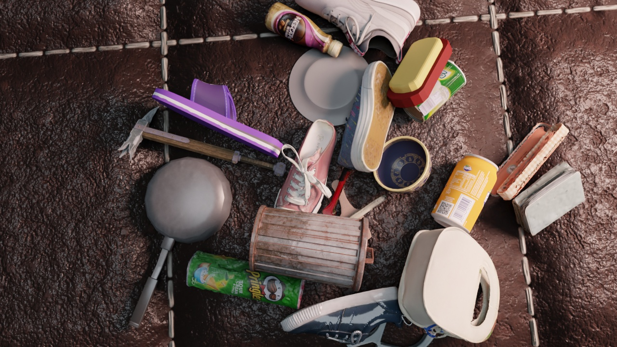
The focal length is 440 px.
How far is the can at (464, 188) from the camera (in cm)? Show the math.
Edge pixels: (481, 156), (445, 227)
True span parallel to the image plane ~ 15.4 cm
Span in the image = sqrt((481 - 445)**2 + (227 - 156)**2) = 80 px
Depth = focal length * true span / span in the image = 440 * 15.4 / 80 = 84.7 cm
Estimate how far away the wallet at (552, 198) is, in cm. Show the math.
Edge pixels: (516, 220), (580, 175)
True span parallel to the image plane ~ 14.9 cm
Span in the image = sqrt((580 - 516)**2 + (220 - 175)**2) = 78 px
Depth = focal length * true span / span in the image = 440 * 14.9 / 78 = 84.1 cm
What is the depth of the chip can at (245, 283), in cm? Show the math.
Edge pixels: (187, 267), (302, 291)
True span parallel to the image plane ~ 22.7 cm
Span in the image = sqrt((302 - 187)**2 + (291 - 267)**2) = 117 px
Depth = focal length * true span / span in the image = 440 * 22.7 / 117 = 85.4 cm
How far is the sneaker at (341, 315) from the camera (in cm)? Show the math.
Edge pixels: (284, 331), (399, 307)
True span parallel to the image plane ~ 21.7 cm
Span in the image = sqrt((399 - 284)**2 + (331 - 307)**2) = 117 px
Depth = focal length * true span / span in the image = 440 * 21.7 / 117 = 81.6 cm
